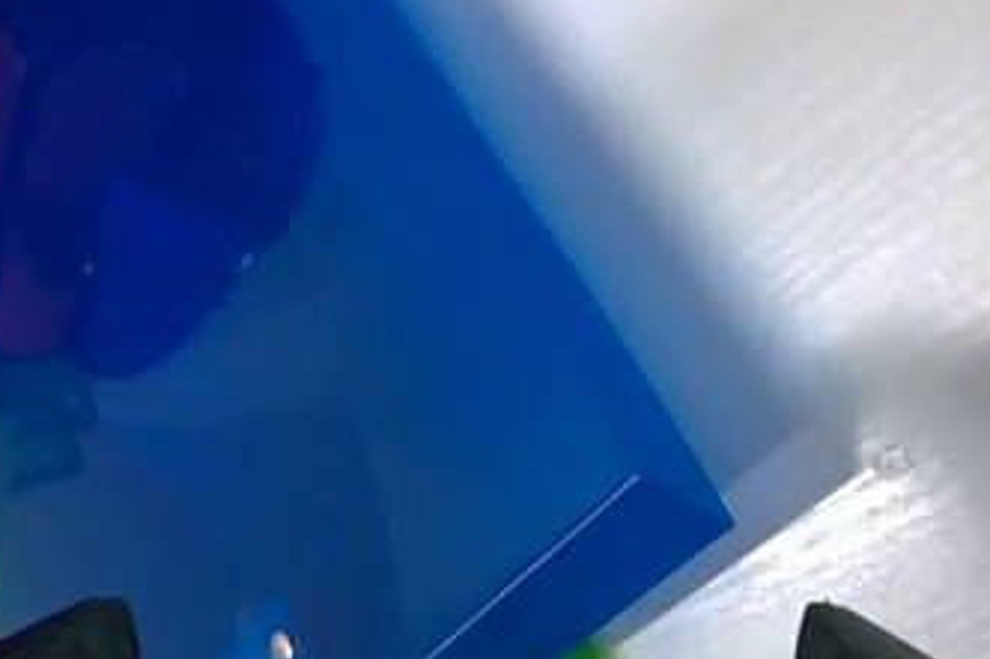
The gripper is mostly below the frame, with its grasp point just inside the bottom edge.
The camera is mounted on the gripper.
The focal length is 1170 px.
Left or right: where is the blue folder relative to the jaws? left
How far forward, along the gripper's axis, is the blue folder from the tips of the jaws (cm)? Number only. 10.5
